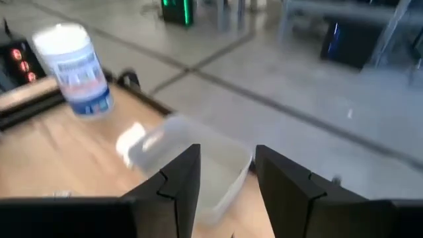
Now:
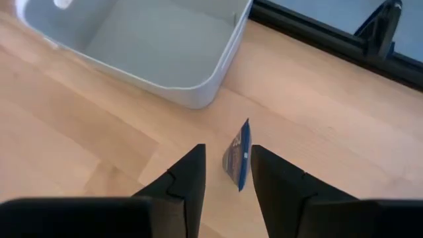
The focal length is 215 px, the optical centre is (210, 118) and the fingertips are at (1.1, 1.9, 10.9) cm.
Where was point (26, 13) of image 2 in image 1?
[130, 153]
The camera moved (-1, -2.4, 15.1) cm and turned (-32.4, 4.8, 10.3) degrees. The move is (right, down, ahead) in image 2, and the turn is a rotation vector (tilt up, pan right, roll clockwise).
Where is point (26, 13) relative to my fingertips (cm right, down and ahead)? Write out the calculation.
Match in image 1: (130, 153)
Lens distortion: small
Without the rotation = (130, 153) rotated by (32.4, -4.8, -10.3) degrees = (100, 43)
Disparity in x = 100 − 26 = 74 px
Pixels from centre = 100 − 210 = -110 px
Depth = (focal length × move right − pixels from centre × move ahead) / disparity = (215 × (-1) − (-110) × 15.1) / 74 = (-215 − (-1661)) / 74 = 1446 / 74 = 19.5 cm
Right of the camera = (x − centre x) × depth / focal length = (26 − 210) × 19.5 / 215 = -16.7 cm
Down from the camera = (y − centre y) × depth / focal length = (13 − 118) × 19.5 / 215 = -9.5 cm
Offset = (right, down, depth) − fingertips = (-16.7, -9.5, 19.5) − (1.1, 1.9, 10.9) = (-17.8, -11.4, 8.6) cm
Between the fingers? no
